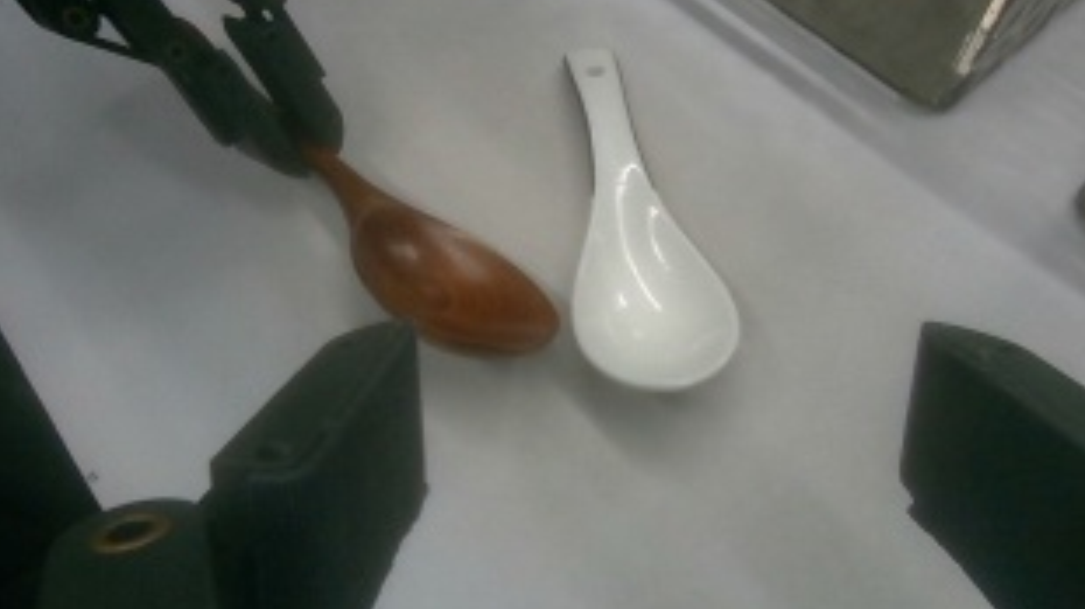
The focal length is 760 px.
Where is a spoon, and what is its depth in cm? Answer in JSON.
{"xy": [439, 278], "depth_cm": 20.0}
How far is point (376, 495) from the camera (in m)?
0.08
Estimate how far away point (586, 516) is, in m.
0.19
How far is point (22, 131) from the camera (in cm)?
25.4
